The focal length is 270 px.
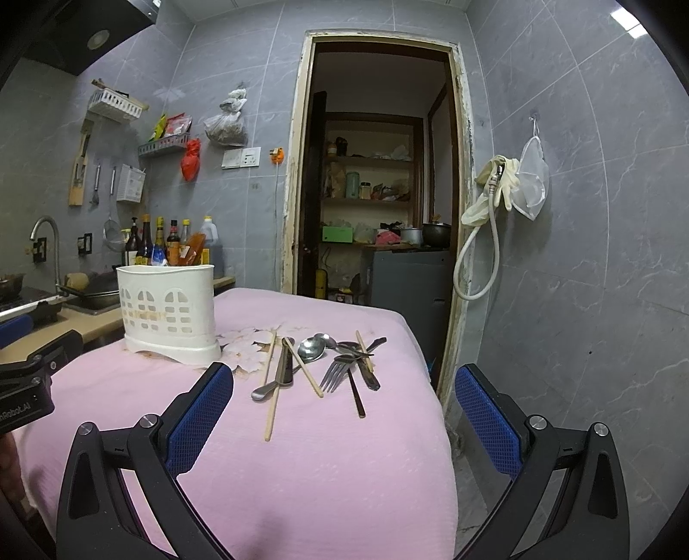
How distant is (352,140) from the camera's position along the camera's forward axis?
85.49 inches

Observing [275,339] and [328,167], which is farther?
[328,167]

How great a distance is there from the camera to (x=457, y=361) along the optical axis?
106.3cm

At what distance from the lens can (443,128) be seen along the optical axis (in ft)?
5.157

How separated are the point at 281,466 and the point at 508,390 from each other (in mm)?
885

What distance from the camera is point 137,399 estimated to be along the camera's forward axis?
203 millimetres

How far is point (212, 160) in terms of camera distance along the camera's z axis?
3.170 ft

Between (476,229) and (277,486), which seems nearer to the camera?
(277,486)

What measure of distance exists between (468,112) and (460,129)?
9.8 centimetres

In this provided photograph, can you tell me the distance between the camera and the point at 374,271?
1.379 metres

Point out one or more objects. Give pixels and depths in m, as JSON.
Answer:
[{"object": "utensils", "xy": [311, 350], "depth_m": 0.369}]

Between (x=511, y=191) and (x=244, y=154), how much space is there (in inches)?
39.79

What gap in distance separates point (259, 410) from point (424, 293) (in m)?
1.285

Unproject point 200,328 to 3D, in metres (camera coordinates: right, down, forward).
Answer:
(-0.191, 0.054, 0.318)

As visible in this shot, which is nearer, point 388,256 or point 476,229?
point 476,229

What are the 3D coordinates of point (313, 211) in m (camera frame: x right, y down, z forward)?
(-0.207, -0.555, 1.865)

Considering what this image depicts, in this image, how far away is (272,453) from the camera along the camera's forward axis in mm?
180

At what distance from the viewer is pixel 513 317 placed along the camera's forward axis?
78.9 centimetres
